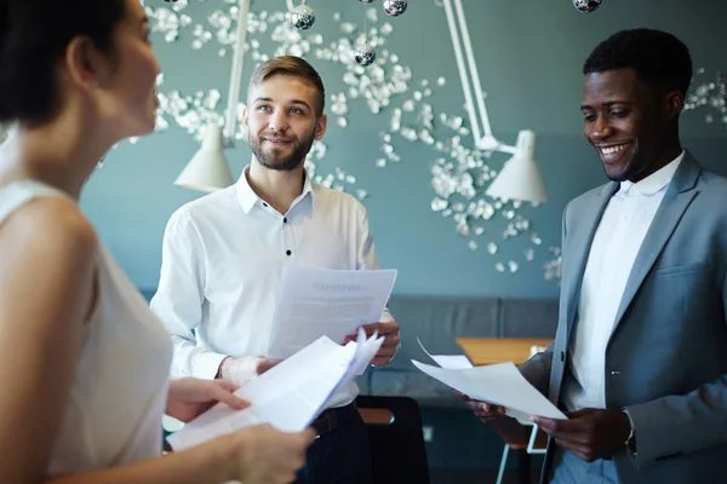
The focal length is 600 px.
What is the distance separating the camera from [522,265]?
4020mm

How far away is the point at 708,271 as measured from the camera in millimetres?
1308

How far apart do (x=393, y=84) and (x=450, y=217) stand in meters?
0.94

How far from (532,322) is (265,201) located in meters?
2.57

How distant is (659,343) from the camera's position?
1.36 m

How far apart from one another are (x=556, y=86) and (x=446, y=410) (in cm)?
222

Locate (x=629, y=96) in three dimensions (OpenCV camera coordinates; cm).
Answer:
(67, -37, 152)

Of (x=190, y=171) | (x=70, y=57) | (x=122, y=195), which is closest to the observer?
(x=70, y=57)

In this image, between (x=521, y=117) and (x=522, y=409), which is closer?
(x=522, y=409)

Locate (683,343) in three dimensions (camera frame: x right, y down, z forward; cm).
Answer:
(71, 22, 134)

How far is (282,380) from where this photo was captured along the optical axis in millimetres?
1012

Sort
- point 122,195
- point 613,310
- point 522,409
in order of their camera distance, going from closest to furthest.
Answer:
1. point 522,409
2. point 613,310
3. point 122,195

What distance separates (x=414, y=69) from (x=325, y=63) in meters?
0.58

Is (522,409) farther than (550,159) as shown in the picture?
No

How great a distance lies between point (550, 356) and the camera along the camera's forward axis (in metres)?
1.74

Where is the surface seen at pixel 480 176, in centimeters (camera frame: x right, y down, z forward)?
(76, -43, 395)

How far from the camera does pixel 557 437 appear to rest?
1.33 meters

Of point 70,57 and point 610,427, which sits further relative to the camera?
point 610,427

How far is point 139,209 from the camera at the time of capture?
3.91 metres

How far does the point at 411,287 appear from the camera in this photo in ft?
13.3

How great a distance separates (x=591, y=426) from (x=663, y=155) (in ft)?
2.33

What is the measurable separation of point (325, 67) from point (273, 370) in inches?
122

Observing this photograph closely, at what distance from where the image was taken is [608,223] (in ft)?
5.38
